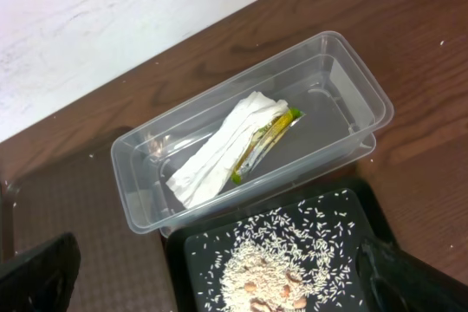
> Looking down the gripper's axis, how far ahead of the tips is the napkin at (217,156), in cm? Digits only.
30.0
> From the tips of the fingers, how far forward along the approach axis is the black tray at (200,252), in cm? Digits only.
23.4
> how far left or right do the fingers have to go to be in line with the napkin at (217,156)
(Unit: cm) Digits only. Positive means left.
-0.2
> What side-to-side motion aligns the claw with the black tray at (200,252), in cm? Digits only. Positive means left.
2.1
